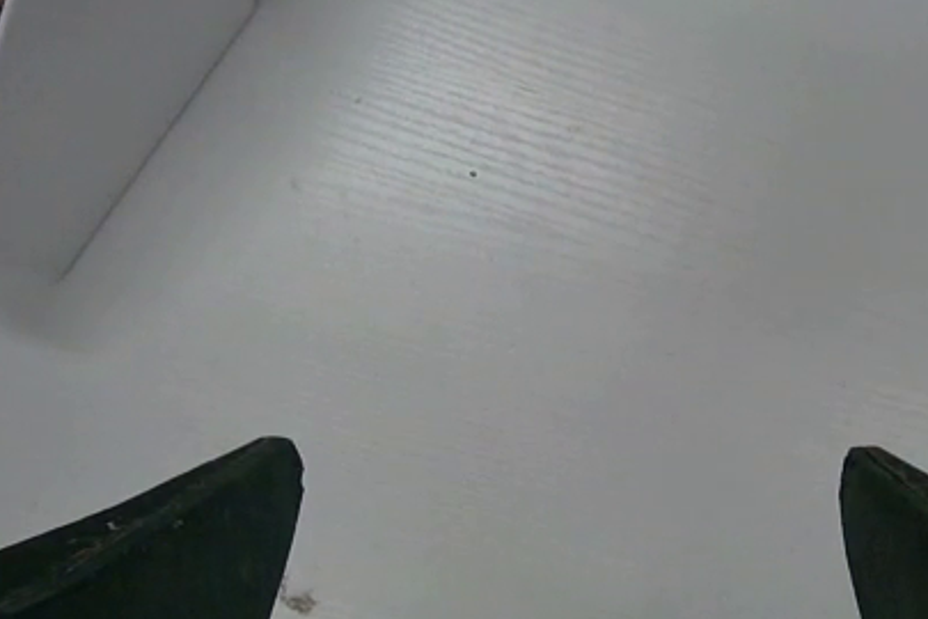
**If the arm reached for the image centre instead of the organiser located at (127, 1), which way would it need to shift to reach the organiser located at (127, 1), left or right?**
left

**If this photo were flipped top to bottom, which half would the part of the organiser located at (127, 1) appear in, right or left?**
left

